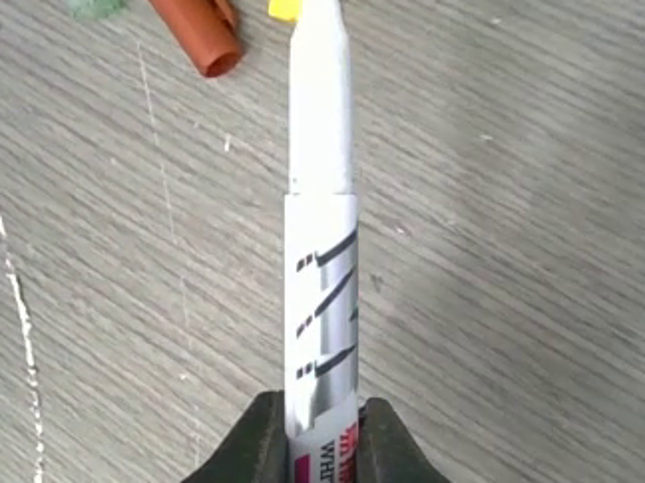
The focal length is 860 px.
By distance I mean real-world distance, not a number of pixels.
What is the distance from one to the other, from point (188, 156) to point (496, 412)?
0.309 feet

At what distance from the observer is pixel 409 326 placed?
190 millimetres

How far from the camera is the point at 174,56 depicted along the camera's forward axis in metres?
0.21

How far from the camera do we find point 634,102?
0.553 ft

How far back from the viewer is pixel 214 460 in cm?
10.8

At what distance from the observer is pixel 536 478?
0.591ft

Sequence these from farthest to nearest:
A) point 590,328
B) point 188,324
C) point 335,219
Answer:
point 188,324 > point 590,328 > point 335,219

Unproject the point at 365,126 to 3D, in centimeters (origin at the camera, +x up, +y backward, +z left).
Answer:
(2.5, -19.1, -0.9)

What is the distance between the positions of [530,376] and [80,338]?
118mm

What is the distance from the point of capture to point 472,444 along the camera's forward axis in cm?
18.5

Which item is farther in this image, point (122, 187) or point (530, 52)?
point (122, 187)

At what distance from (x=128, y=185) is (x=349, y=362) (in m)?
0.12

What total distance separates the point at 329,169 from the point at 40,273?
0.462 feet

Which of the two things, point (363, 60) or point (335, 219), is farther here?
point (363, 60)

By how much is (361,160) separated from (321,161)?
7.9 centimetres

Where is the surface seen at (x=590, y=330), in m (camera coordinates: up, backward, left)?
(-0.018, -0.174, -0.055)

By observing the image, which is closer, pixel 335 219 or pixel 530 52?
pixel 335 219

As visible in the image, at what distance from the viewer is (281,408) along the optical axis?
0.13 m

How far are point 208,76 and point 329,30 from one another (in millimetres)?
90

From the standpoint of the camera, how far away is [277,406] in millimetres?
131

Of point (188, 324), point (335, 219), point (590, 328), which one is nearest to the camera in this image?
point (335, 219)

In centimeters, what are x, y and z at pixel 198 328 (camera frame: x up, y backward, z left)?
(-2.2, -21.2, 3.1)

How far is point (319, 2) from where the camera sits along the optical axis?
0.12m
